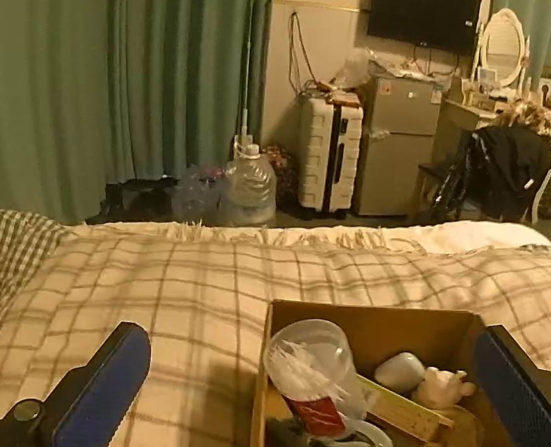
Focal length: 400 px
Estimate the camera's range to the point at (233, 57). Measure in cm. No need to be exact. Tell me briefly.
The point at (233, 57) sits 217 centimetres from the camera.
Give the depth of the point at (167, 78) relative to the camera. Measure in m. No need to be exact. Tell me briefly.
Relative to the camera, the point at (167, 78) sits at a depth of 2.19 metres.
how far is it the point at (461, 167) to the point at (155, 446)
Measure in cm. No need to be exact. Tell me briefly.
The point at (155, 446) lies at a distance from the point at (461, 167) of about 147 centimetres.
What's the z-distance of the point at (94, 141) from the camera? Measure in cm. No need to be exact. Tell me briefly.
The z-distance from the camera to the point at (94, 141) is 196 centimetres.
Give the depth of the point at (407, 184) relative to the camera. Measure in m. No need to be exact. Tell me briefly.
The depth of the point at (407, 184) is 2.16 metres.
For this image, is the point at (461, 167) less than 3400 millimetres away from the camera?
yep
